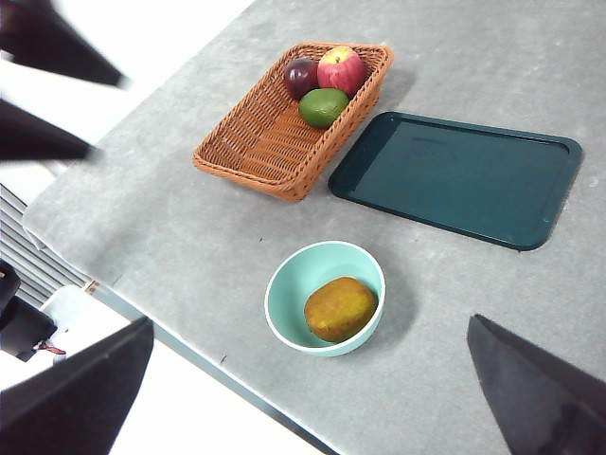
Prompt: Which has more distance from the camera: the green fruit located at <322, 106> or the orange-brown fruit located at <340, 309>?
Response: the green fruit

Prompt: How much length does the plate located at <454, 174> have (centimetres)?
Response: 26.8 centimeters

